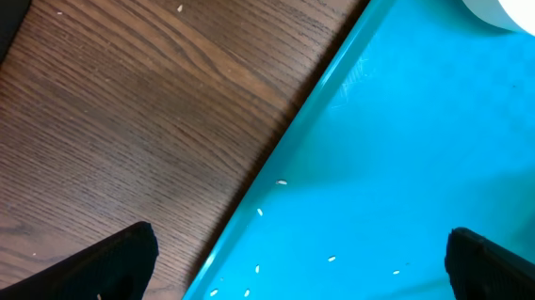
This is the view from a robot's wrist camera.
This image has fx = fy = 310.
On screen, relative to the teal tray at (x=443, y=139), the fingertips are lower.
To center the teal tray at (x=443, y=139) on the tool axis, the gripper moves 10 cm right and 3 cm down.
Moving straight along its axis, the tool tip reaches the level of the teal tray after 12 cm.
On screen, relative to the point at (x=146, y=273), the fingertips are higher.
